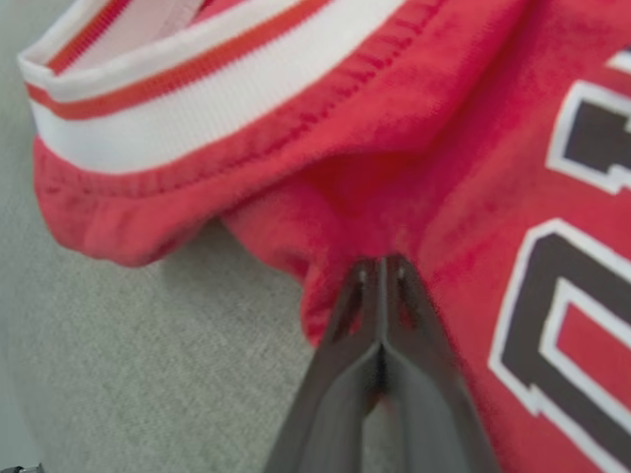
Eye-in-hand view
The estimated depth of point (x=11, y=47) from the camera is 34.0 centimetres.
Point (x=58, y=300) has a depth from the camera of 19.1 centimetres.
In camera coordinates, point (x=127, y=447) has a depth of 14.1 centimetres.
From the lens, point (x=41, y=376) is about 18.0 centimetres away.
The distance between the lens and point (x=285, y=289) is 12.7 centimetres.
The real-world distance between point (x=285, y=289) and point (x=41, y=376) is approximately 10.8 centimetres.
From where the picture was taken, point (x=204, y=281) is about 14.6 centimetres away.
